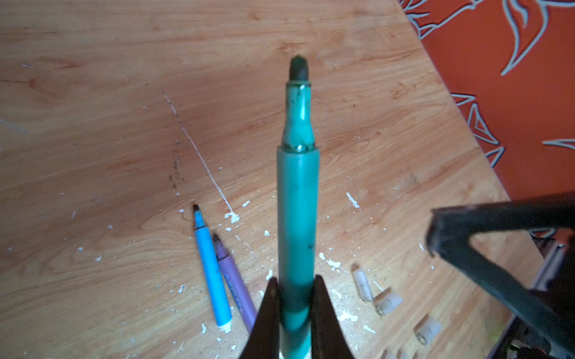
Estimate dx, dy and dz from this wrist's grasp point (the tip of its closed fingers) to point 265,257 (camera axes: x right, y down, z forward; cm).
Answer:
(-3.2, 4.5, 15.0)

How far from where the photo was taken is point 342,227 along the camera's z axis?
0.947 ft

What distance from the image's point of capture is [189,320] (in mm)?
204

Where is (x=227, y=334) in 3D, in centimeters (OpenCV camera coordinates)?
(-6.9, 15.9, 21.3)

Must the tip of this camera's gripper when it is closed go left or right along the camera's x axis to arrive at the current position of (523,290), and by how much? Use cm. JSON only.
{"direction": "right", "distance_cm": 9.1}

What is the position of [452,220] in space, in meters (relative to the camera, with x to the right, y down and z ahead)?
(0.061, 0.017, 0.077)

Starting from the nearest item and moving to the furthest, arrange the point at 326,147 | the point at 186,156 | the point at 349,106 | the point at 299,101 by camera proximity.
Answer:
the point at 299,101
the point at 186,156
the point at 326,147
the point at 349,106

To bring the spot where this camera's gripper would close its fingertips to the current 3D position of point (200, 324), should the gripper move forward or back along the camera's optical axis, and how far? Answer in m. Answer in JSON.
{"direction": "forward", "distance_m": 0.113}

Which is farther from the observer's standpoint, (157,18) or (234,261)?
(157,18)

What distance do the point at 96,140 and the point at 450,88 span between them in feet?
2.395

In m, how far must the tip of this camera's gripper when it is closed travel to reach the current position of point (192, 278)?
0.170

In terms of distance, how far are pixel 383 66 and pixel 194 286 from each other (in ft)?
1.554

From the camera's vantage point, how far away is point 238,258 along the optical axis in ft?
0.770

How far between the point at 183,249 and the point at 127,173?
0.323ft

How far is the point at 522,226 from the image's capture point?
2.93 inches

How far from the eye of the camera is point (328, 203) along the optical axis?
0.956 ft

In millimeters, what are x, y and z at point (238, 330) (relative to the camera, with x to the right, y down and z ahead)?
(-58, 159, 217)

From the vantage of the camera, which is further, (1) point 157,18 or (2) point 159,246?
(1) point 157,18

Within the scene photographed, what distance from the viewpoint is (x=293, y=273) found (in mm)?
77

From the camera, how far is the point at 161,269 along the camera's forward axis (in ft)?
0.681

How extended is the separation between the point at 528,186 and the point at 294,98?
2.278 ft

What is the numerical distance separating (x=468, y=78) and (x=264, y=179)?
573 mm

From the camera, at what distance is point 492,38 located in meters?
0.443

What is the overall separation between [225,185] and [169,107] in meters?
0.115

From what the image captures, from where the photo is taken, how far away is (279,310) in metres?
0.074

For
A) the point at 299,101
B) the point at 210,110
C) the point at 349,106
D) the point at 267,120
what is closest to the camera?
the point at 299,101
